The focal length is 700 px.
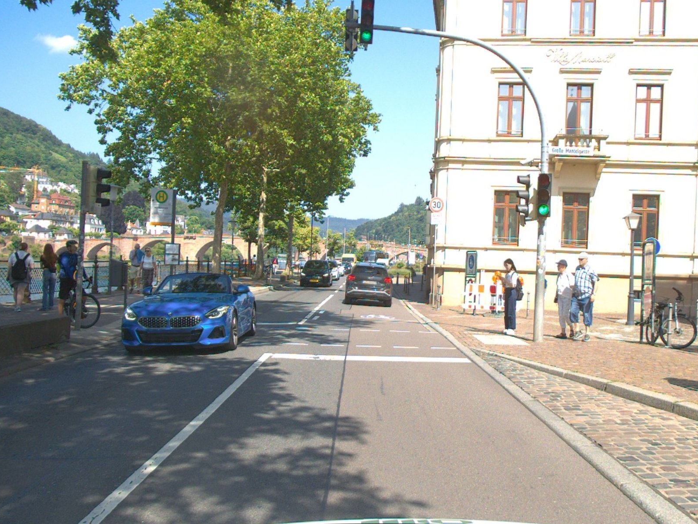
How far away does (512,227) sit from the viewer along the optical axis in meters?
28.1

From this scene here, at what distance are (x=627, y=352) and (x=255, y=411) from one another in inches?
301

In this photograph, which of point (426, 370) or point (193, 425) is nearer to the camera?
point (193, 425)

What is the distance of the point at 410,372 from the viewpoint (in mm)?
9823

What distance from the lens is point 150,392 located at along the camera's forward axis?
8435 mm

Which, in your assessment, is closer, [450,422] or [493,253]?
[450,422]

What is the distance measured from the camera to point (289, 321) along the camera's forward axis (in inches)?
724

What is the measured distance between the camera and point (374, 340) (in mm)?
14178

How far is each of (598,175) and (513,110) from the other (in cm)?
420

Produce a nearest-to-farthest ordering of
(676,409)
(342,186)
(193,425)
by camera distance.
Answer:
(193,425) → (676,409) → (342,186)

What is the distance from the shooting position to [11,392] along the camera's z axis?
8508mm

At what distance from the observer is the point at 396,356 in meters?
11.7

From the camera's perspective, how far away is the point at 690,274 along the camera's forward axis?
1048 inches

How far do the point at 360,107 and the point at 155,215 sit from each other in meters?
12.4

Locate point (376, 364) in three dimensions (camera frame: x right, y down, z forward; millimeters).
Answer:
(420, 1491, 10731)

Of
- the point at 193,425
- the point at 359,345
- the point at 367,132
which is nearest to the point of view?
the point at 193,425

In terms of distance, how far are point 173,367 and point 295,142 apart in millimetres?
23786

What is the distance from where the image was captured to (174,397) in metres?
8.10

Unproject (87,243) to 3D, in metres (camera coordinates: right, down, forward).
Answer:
(-5.39, -0.36, 14.76)

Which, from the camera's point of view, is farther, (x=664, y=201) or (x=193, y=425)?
(x=664, y=201)

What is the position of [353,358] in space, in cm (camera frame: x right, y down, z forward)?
(7, 148, 1137)

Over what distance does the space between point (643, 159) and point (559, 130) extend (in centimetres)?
340

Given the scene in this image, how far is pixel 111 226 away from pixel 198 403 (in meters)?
18.9
